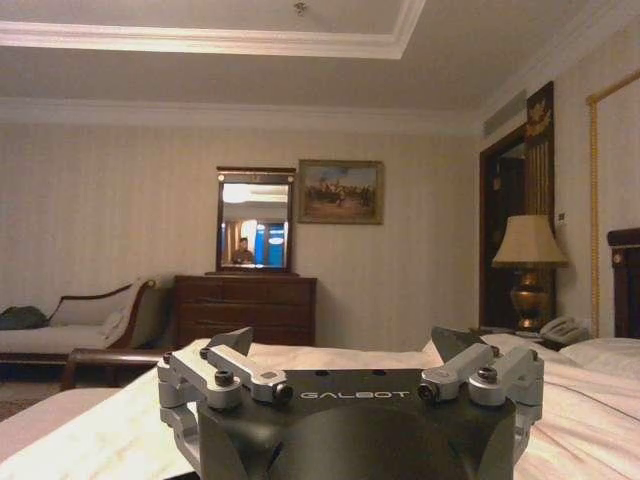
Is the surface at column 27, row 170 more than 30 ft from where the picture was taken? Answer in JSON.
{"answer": false}
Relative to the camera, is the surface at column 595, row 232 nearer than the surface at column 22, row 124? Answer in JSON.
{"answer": true}
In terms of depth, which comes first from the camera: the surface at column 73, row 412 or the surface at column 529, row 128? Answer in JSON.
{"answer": "surface at column 73, row 412"}
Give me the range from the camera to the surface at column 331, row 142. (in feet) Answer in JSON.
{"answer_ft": 12.0}
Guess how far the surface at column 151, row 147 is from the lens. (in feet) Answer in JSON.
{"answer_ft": 11.7}
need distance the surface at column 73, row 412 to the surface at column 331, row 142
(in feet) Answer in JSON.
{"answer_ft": 9.6}
